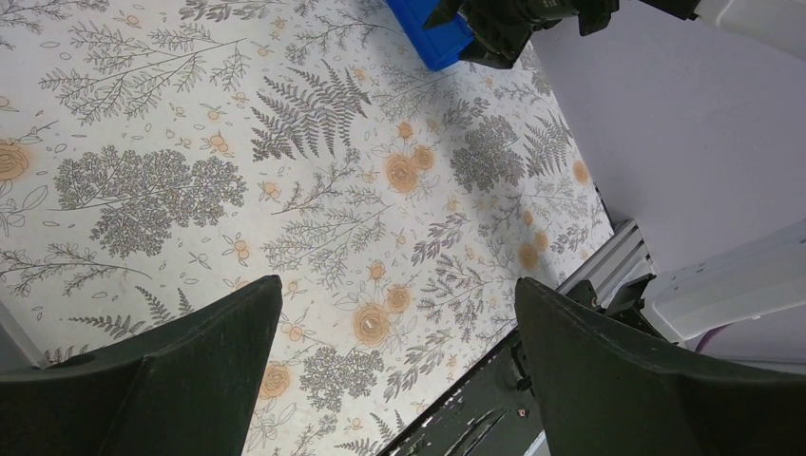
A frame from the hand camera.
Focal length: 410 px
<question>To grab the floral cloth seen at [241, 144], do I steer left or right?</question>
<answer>left</answer>
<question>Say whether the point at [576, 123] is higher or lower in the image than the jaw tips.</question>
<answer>higher</answer>
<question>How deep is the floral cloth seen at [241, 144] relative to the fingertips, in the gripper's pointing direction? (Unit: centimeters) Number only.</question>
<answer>21.8</answer>
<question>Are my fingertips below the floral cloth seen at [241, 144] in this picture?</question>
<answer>yes</answer>
